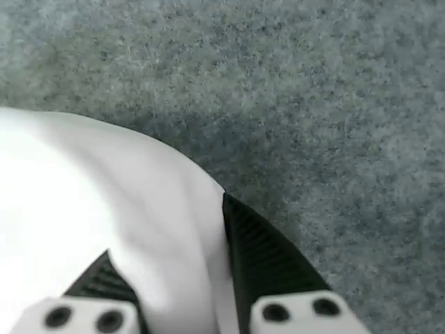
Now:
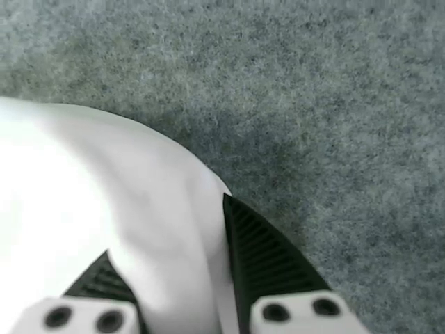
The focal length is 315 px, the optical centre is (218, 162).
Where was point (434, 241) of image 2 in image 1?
[398, 228]
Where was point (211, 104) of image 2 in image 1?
[179, 109]
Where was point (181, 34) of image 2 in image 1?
[146, 44]
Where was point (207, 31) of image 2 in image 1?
[170, 40]
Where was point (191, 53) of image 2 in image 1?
[157, 61]
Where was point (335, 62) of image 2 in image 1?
[292, 62]
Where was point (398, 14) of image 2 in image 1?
[348, 13]
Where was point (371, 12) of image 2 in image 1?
[323, 13]
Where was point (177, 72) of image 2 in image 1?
[145, 80]
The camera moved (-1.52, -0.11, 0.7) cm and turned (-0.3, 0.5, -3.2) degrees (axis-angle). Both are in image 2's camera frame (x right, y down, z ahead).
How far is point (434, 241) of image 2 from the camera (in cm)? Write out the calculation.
In image 1: (398, 228)
Lens distortion: small
Corrected for the turn = (398, 228) rotated by (0.3, -0.5, 3.2) degrees = (390, 236)
Parallax in x = 390 − 434 = -44 px
Pixels from centre = 390 − 218 = 172 px
Depth = (focal length × move right − pixels from centre × move ahead) / parallax = (315 × (-1.52) − 172 × 0.7) / (-44) = (-478.8 − 120.4) / (-44) = -599.2 / (-44) = 13.6 cm
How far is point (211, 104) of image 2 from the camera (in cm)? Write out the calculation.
In image 1: (179, 109)
Lens distortion: small
Corrected for the turn = (179, 109) rotated by (0.3, -0.5, 3.2) degrees = (179, 105)
Parallax in x = 179 − 211 = -32 px
Pixels from centre = 179 − 218 = -39 px
Depth = (focal length × move right − pixels from centre × move ahead) / parallax = (315 × (-1.52) − (-39) × 0.7) / (-32) = (-478.8 − (-27.3)) / (-32) = -451.5 / (-32) = 14.1 cm
